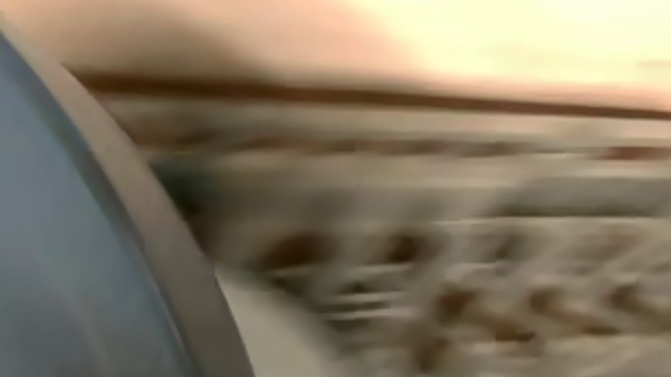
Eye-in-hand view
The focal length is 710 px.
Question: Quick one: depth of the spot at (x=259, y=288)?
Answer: 349 millimetres

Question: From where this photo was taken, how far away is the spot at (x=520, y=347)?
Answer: 373 millimetres

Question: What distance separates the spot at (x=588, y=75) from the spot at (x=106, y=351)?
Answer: 425 millimetres

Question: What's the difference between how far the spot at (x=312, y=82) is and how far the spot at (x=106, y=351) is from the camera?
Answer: 321 millimetres

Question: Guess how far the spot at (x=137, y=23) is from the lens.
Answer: 380 millimetres

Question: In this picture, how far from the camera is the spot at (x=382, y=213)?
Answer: 380 millimetres

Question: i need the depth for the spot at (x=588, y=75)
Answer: 481 millimetres

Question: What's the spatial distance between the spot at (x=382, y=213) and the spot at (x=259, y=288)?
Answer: 78 millimetres

